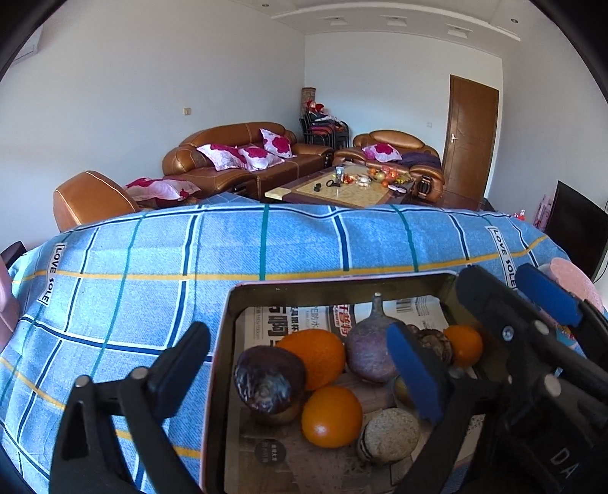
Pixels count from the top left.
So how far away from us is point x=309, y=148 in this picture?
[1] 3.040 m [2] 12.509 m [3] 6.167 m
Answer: [1]
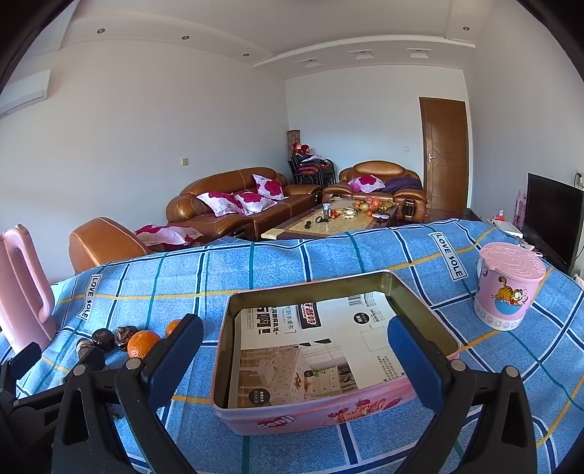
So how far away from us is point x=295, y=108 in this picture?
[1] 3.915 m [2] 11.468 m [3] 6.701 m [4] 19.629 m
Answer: [1]
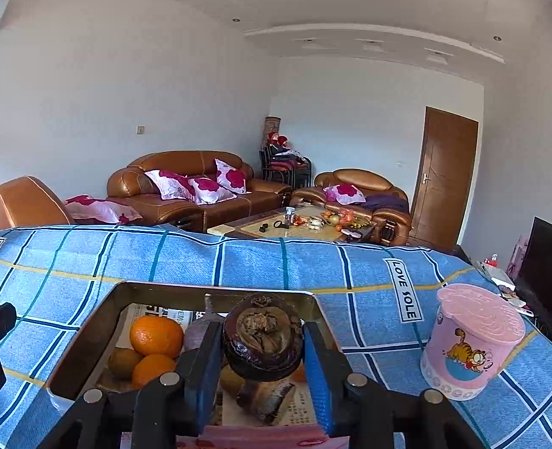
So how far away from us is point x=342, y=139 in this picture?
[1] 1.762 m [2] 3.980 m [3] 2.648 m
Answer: [2]
